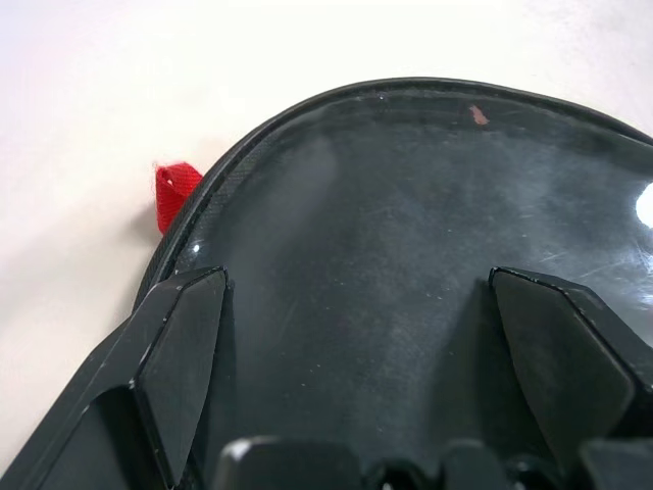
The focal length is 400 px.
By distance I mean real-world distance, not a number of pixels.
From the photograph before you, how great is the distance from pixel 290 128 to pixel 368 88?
34 millimetres

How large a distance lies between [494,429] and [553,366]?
0.023 meters

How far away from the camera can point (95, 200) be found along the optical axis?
13.3cm

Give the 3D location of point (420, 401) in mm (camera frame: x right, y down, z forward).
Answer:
(21, 35, 91)

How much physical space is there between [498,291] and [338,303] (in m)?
0.041

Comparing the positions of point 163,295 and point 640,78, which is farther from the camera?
point 640,78

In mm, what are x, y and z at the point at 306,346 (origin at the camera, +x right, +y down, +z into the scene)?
(-5, 23, 96)

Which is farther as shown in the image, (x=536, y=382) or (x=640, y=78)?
(x=640, y=78)

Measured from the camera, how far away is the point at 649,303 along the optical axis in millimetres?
106

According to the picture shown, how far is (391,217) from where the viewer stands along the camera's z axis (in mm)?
118

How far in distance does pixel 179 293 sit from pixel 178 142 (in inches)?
3.80

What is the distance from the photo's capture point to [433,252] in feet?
0.366

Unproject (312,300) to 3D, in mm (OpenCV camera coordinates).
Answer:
(-3, 13, 102)

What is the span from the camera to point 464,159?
132mm

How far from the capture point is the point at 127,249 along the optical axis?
0.123m

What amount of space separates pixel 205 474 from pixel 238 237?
2.24 inches

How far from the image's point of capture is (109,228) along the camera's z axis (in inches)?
5.02

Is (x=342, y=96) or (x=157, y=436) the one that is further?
(x=342, y=96)

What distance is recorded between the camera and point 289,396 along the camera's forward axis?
0.090m

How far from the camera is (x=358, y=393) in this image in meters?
0.091

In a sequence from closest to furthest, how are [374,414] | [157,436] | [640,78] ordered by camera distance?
[157,436]
[374,414]
[640,78]

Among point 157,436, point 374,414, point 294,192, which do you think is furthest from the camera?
point 294,192

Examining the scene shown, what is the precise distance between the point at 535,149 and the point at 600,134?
0.024 m
